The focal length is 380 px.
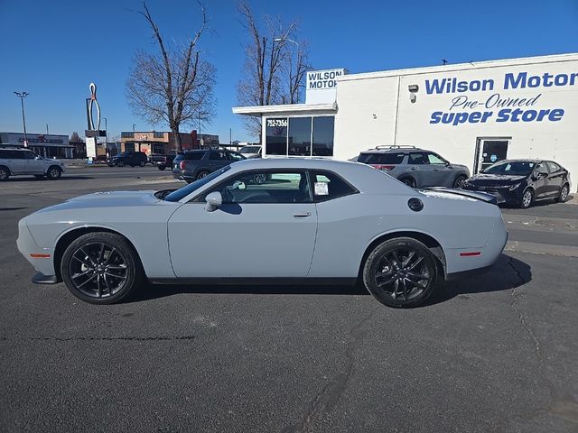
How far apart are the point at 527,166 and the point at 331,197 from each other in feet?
35.1

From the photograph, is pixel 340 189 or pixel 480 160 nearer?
pixel 340 189

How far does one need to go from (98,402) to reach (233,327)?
125 centimetres

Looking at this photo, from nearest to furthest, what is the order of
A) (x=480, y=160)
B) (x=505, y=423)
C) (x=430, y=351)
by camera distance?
(x=505, y=423) < (x=430, y=351) < (x=480, y=160)

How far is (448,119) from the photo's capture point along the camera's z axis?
55.5 ft

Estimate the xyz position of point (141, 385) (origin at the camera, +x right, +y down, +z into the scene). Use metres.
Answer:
(-1.01, 1.16, 2.58)

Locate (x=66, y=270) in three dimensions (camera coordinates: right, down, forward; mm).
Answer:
(-2216, 535, 3752)

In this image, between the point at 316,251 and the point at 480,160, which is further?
the point at 480,160

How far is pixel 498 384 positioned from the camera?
8.66 ft

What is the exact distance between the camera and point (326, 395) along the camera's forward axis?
8.20ft

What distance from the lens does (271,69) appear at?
36375 millimetres

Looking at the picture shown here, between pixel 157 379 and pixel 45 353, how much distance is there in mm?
1029

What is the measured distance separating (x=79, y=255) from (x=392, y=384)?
10.2 ft

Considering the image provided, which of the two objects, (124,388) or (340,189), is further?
(340,189)

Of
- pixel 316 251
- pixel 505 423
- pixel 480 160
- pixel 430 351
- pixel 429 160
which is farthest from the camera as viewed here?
pixel 480 160

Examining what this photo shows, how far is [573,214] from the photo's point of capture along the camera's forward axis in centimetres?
1055

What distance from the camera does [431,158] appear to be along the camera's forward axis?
1326 centimetres

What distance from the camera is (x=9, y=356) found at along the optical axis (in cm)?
288

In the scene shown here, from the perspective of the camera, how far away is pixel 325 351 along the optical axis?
3.05 meters

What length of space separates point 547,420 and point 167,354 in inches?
103

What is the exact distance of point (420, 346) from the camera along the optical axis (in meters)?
3.14

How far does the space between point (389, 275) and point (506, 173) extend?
10.1m

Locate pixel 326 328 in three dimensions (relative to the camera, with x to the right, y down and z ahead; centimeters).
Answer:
(34, 102, 343)
